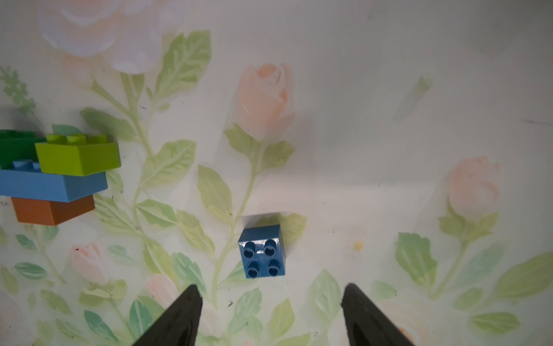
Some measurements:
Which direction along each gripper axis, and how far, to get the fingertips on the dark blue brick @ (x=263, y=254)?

left 0.7 cm, down 2.5 cm, forward 4.6 cm

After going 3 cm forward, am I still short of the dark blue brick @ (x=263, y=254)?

yep

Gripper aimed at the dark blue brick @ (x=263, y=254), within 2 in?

yep

